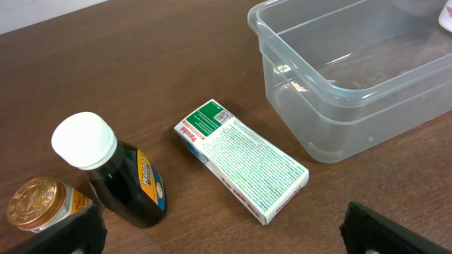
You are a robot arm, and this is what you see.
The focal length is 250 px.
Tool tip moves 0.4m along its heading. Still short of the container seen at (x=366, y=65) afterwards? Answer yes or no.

no

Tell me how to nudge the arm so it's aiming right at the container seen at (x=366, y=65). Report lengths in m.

0.166 to the right and 0.013 up

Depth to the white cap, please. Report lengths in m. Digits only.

0.138

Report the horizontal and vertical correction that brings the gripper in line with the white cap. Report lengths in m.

0.079 to the left and 0.008 up

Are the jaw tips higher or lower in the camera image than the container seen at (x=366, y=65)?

lower

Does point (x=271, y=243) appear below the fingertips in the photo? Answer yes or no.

yes

